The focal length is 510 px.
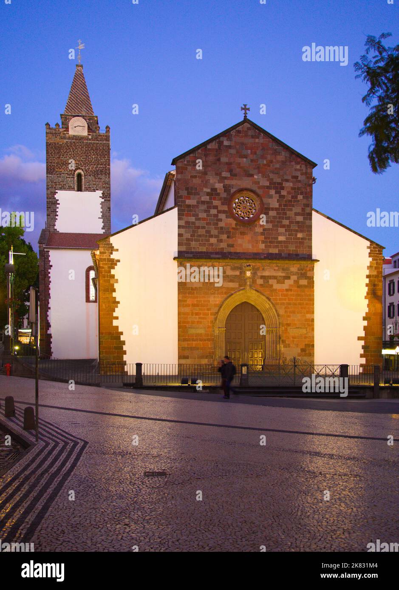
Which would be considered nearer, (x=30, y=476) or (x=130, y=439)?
(x=30, y=476)

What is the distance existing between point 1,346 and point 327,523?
51.8 m

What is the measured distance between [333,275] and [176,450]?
1729cm

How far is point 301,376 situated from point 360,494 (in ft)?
53.4

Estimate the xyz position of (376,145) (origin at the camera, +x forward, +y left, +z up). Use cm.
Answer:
(1869, -650, 550)

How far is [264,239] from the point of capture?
23891mm

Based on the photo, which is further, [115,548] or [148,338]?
[148,338]

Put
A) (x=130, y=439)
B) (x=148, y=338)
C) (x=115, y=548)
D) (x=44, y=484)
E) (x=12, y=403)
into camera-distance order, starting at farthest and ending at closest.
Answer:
(x=148, y=338) > (x=12, y=403) > (x=130, y=439) > (x=44, y=484) > (x=115, y=548)

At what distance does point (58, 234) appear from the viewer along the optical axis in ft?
121

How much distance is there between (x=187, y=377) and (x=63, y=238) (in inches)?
815

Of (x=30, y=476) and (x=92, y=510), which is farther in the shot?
(x=30, y=476)

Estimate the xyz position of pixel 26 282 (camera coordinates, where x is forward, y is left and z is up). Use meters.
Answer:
(50.94, 17.26, 1.25)

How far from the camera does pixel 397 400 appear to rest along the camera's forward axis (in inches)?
692

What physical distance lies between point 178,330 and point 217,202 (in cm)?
622

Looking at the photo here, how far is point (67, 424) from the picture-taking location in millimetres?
10906

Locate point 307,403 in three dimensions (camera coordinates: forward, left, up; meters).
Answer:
(15.83, -3.36, -3.38)

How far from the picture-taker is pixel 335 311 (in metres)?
24.0

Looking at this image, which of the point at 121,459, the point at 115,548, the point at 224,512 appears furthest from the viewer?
the point at 121,459

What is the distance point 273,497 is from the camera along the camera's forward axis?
20.0ft

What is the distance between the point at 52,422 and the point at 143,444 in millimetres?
3001

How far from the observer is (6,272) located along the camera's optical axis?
3011 cm

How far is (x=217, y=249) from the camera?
23594 mm

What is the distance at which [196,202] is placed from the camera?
926 inches
